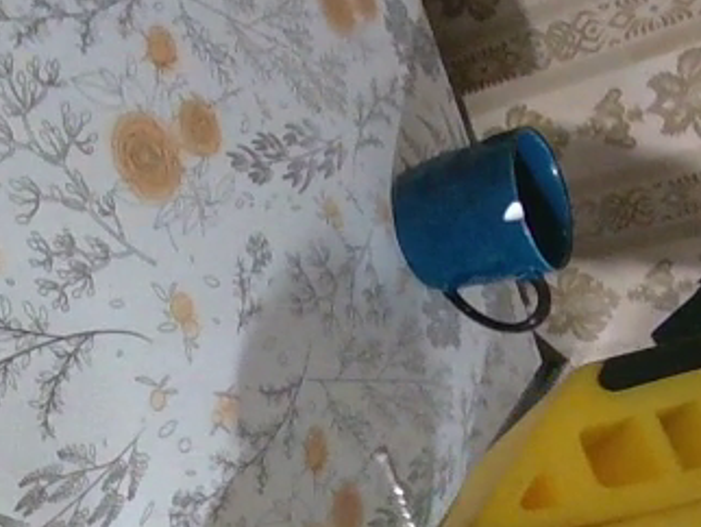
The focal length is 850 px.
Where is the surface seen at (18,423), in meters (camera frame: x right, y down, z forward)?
(-0.112, 0.054, 0.279)

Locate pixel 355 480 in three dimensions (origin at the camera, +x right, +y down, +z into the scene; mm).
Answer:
(3, 112, 437)

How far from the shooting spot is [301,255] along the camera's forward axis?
0.440m

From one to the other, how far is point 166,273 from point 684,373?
253mm

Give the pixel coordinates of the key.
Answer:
(410, 521)

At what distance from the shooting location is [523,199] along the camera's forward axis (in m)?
0.553

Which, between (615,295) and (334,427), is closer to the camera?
(334,427)

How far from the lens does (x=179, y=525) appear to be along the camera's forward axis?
12.95 inches

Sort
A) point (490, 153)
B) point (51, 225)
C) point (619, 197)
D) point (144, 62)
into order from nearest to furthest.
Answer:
1. point (51, 225)
2. point (144, 62)
3. point (490, 153)
4. point (619, 197)

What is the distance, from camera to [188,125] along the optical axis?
0.385 meters

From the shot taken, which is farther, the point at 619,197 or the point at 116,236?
the point at 619,197

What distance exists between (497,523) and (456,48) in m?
0.623

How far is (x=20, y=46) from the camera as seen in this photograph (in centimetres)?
31.3

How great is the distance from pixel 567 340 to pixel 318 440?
376 millimetres

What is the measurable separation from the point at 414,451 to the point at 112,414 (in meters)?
0.226

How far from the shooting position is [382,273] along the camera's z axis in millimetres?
504

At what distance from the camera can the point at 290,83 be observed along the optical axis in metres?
0.465

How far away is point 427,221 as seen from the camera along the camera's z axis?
1.675ft
